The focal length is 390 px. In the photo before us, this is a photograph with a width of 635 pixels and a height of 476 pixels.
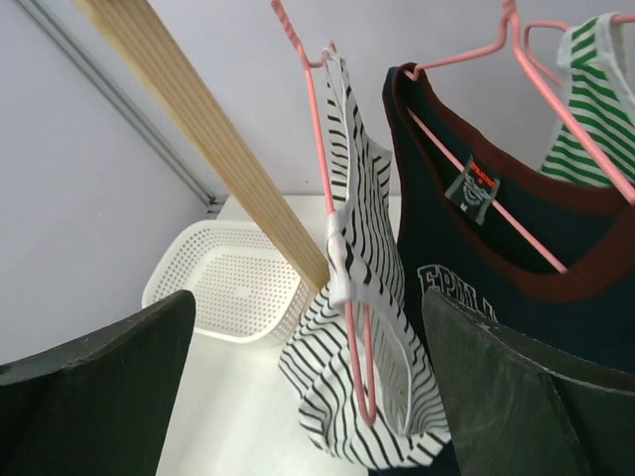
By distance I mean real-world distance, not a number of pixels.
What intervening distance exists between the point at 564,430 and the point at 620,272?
0.499ft

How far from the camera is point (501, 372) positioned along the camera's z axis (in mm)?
88

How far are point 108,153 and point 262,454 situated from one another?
68.8 centimetres

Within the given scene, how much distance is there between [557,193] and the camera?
217 mm

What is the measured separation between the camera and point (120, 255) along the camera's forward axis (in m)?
0.893

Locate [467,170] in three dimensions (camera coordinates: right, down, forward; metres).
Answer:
(0.118, -0.056, 0.303)

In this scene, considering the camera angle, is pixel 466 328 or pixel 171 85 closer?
pixel 466 328

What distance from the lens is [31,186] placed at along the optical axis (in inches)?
28.64

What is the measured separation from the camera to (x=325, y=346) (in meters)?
0.602

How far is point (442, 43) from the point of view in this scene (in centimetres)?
51.2

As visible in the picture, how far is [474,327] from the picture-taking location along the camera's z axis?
10.3cm

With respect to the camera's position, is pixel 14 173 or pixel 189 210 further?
pixel 189 210

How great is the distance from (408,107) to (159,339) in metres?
0.320

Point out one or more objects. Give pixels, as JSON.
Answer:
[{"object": "hanger", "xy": [316, 139]}]

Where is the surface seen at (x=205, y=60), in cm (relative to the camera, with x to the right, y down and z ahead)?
(-19.8, -32.0, 68.4)

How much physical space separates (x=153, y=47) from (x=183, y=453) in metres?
0.626

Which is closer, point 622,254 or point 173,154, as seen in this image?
point 622,254

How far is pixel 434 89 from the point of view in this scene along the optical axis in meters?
0.575
